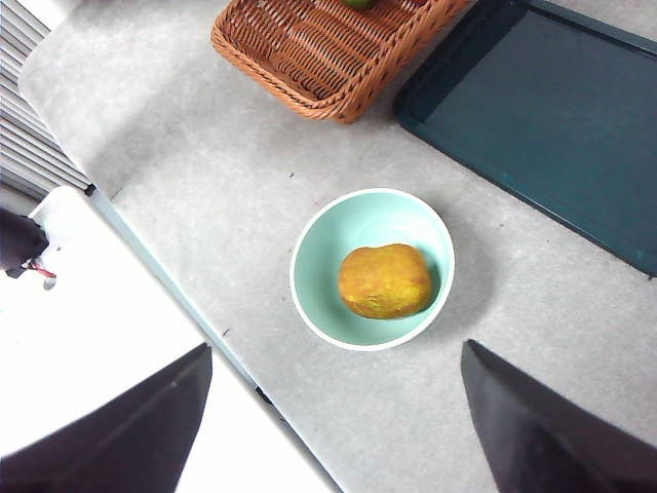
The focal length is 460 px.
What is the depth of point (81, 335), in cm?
45.8
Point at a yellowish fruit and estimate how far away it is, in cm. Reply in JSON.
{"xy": [385, 280], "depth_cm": 32.9}
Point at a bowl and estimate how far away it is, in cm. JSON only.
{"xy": [308, 257], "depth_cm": 34.9}
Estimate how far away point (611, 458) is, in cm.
7.0
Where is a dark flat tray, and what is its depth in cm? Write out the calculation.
Location: (544, 113)
Edge pixels: (518, 199), (618, 30)
Size in pixels = sqrt((618 - 518)**2 + (199 - 30)**2) = 196 px
Actual size ~ 16.6 cm
Distance = focal length * actual size / size in pixels = 460 * 16.6 / 196 = 39.0 cm
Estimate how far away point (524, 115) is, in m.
0.38
